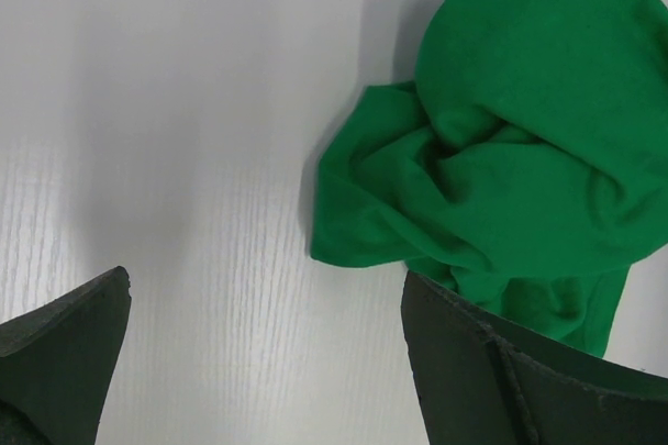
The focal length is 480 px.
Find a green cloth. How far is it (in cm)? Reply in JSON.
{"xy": [516, 171], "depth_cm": 23.0}
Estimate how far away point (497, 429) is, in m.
0.09
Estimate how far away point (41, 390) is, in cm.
9.1
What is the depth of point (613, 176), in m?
0.24
